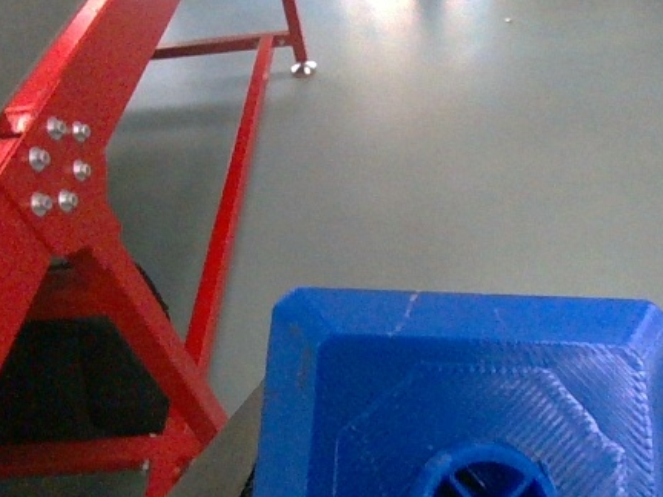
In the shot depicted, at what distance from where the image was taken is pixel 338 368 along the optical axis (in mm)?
63

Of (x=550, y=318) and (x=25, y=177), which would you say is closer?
(x=550, y=318)

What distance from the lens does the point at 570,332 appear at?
0.206ft

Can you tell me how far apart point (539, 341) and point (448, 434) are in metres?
0.013

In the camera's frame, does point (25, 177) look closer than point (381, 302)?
No

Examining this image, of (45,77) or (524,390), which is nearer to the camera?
(524,390)

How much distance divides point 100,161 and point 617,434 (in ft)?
2.201

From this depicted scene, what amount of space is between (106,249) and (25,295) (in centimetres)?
13.5

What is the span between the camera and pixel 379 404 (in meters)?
0.062

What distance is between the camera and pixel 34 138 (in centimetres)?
57.0

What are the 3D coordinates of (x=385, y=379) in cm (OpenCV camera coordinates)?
(0.6, 1.3, 6.2)

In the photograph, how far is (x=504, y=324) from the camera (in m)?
0.064

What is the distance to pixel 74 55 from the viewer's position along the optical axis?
65.5 cm

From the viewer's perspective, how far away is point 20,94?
0.604m

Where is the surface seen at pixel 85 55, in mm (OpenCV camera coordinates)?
(-258, -204, 675)

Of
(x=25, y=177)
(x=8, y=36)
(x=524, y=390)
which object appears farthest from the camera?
(x=8, y=36)

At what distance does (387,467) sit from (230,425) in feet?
0.090

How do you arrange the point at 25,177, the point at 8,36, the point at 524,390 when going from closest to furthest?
the point at 524,390 < the point at 25,177 < the point at 8,36

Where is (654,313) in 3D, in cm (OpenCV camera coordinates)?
(3.6, 0.7, 6.6)

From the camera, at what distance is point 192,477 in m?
0.075

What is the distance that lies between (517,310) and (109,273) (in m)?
0.664

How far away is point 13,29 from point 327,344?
0.777 metres

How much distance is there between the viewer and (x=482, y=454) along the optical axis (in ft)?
0.201
